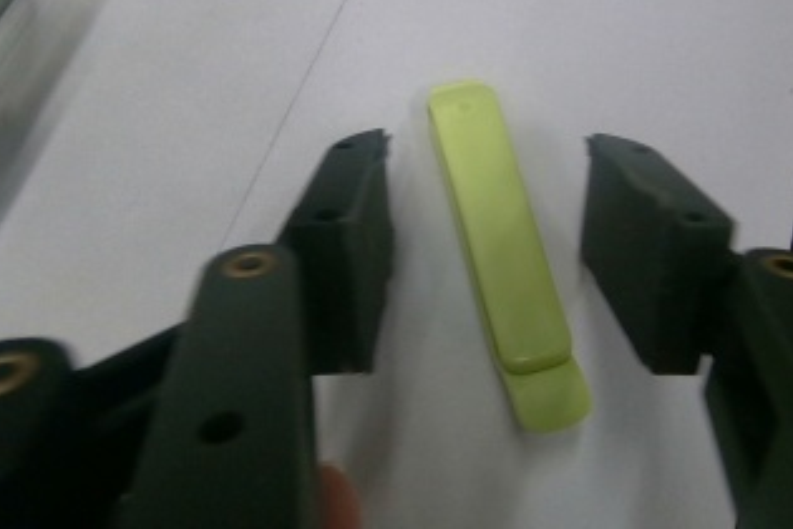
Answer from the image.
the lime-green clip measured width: 0.5 in
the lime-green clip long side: 2.6 in
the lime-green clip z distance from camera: 3.9 in
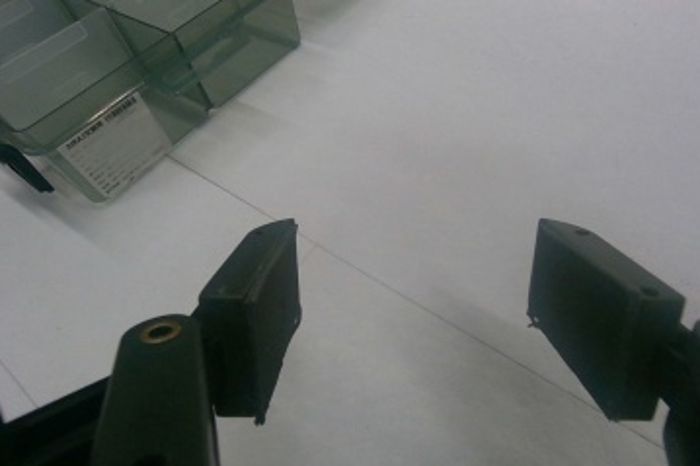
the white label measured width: 1.3 in
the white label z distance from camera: 6.3 in
